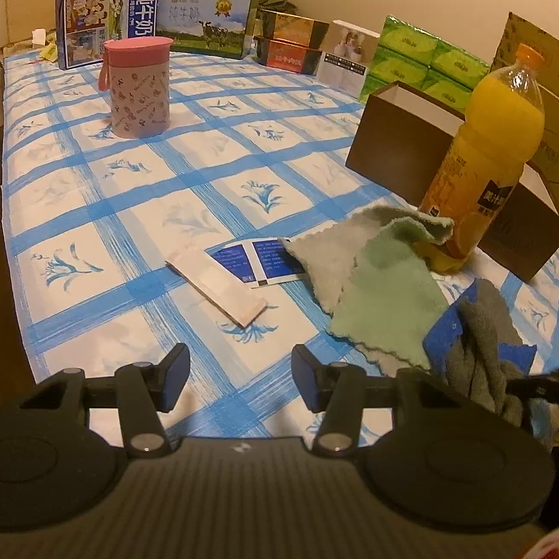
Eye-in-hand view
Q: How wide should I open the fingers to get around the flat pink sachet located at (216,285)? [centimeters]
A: 2.9 centimeters
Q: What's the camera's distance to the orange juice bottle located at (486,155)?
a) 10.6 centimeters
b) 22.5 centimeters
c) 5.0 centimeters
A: b
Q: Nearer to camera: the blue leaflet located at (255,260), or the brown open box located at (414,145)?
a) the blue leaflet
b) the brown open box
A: a
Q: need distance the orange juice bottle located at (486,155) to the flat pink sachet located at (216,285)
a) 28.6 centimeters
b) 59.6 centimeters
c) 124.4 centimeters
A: a
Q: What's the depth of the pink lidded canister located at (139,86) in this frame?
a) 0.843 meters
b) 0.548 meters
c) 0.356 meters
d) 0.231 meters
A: c
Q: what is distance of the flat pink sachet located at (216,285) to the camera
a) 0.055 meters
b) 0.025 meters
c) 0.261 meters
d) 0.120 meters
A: c
